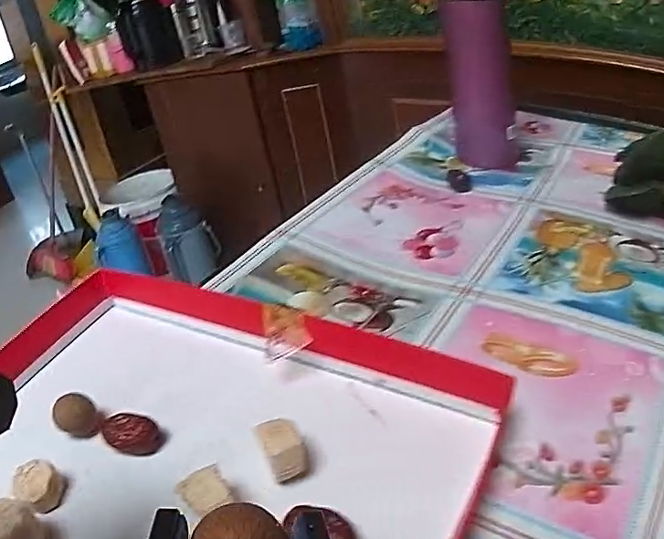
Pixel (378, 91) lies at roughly 144.0 centimetres from the camera.
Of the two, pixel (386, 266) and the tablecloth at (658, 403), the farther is pixel (386, 266).
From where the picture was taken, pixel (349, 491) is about 22.1 centimetres away.
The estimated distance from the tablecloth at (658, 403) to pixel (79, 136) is 214.7 centimetres.
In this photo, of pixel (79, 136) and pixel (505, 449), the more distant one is pixel (79, 136).
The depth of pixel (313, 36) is 142.4 centimetres.
